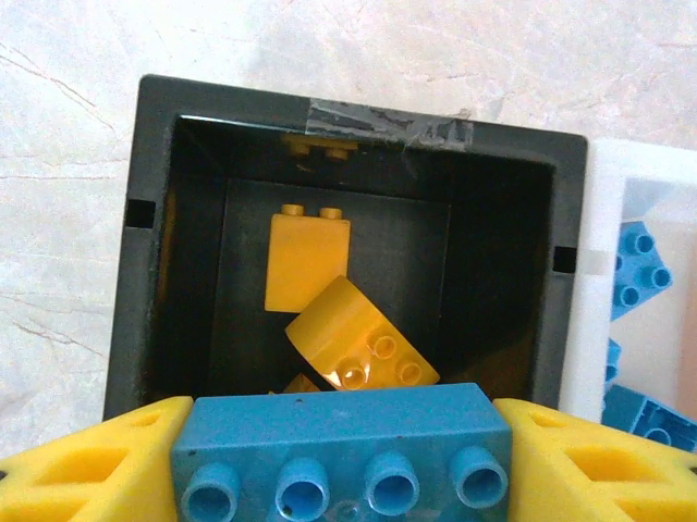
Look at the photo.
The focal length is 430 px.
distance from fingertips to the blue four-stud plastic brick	0.018m.
